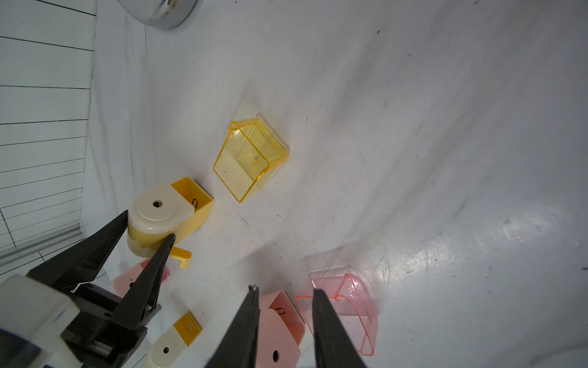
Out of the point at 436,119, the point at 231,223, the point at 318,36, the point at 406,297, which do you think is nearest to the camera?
the point at 436,119

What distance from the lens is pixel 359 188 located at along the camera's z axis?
0.165 m

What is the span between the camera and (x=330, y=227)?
19.0 cm

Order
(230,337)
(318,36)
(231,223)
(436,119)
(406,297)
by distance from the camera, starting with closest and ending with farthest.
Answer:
1. (230,337)
2. (436,119)
3. (318,36)
4. (406,297)
5. (231,223)

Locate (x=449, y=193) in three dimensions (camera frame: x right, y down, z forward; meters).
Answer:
(0.108, 0.005, 0.136)

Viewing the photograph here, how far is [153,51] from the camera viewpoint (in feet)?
0.798

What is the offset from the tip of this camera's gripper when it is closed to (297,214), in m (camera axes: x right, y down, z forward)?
(0.010, -0.023, 0.110)

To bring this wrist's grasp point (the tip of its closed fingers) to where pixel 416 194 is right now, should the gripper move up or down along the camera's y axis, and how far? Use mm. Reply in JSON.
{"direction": "up", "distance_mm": 44}

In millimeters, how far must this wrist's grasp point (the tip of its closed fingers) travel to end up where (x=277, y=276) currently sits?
161

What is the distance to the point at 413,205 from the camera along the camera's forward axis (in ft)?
0.490

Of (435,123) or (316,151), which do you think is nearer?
(435,123)

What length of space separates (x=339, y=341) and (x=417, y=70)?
0.142m

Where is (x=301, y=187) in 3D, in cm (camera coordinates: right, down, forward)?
(1.4, 0.3, 19.3)

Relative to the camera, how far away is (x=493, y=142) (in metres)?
0.118

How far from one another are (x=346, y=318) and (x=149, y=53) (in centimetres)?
35.8

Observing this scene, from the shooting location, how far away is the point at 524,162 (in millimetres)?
114

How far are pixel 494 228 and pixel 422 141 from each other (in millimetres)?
67

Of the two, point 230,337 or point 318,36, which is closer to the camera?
point 230,337

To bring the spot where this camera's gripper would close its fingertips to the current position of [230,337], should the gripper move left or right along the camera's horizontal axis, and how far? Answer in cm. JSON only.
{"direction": "left", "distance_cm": 1.9}

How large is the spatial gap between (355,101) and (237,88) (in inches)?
4.39

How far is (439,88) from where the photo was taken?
123 mm

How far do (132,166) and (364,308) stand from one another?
406 millimetres

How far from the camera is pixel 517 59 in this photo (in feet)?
0.344

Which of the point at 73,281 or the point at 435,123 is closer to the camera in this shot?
the point at 435,123

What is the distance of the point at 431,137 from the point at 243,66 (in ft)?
0.522

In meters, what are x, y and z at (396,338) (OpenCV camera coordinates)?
(0.101, 0.131, 0.189)

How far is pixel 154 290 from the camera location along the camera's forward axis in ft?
0.662
